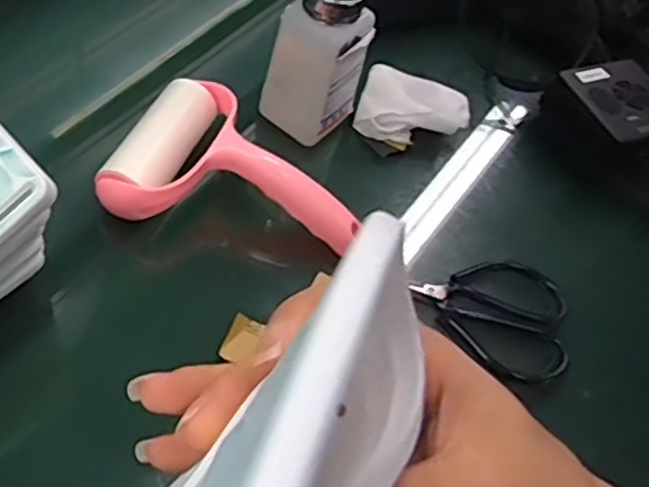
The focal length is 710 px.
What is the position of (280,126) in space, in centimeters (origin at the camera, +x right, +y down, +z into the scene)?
(-3.5, -9.1, 53.1)

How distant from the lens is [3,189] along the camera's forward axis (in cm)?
30.8

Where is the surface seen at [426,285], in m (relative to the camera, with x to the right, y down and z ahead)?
(0.061, 0.023, 0.483)

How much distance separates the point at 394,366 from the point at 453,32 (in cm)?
47.1

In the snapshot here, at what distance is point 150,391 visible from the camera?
211 millimetres

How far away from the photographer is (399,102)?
21.36 inches

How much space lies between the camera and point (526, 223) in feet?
1.764

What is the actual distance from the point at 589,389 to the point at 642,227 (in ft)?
0.478

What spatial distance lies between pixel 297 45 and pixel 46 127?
57.2 cm

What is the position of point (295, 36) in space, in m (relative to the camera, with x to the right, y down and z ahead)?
(-0.021, -0.143, 0.470)

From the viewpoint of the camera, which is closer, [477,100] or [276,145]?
[276,145]

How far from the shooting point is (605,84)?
0.564 metres

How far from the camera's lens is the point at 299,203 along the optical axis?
0.463 metres

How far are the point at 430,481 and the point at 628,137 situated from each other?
0.411 m

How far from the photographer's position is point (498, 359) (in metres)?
0.463

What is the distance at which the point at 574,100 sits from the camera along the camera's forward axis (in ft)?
1.811

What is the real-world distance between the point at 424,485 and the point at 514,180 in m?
0.385

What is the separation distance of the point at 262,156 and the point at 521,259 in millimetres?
190

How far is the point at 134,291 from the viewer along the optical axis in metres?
0.532
